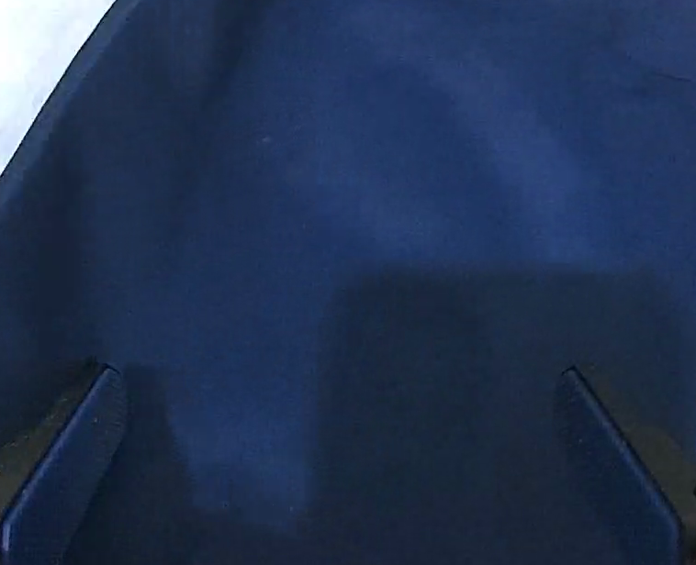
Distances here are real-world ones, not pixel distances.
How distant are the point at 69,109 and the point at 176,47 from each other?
0.035m

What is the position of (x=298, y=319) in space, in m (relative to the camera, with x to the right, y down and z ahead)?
(-0.011, 0.009, 0.130)

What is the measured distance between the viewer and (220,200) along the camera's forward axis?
0.136 metres

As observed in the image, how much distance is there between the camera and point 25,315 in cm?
11.3

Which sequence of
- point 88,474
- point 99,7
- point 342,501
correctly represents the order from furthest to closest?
point 99,7
point 342,501
point 88,474

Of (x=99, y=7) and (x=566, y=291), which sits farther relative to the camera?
(x=99, y=7)

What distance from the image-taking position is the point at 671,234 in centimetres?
15.1

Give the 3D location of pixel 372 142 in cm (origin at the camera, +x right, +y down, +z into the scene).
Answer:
(0.6, -3.7, 14.6)

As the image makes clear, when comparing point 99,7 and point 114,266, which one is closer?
point 114,266

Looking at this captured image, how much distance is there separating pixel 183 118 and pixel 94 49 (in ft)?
0.104

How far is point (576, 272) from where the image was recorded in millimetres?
143

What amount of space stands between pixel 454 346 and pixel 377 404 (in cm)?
2.3

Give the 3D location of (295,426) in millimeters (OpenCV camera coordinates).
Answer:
(-11, 32, 122)

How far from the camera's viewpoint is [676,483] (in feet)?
0.241

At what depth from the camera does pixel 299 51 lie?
0.501 ft

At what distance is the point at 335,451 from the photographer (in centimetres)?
12.1

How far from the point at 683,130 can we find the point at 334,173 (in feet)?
0.404

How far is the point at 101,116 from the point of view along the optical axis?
0.413ft

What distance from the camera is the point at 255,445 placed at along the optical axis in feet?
0.393

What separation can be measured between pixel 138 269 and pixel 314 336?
44mm

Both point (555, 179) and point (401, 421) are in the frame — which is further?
point (555, 179)

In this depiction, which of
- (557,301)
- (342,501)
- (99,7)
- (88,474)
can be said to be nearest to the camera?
(88,474)

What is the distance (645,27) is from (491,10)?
7.1 cm
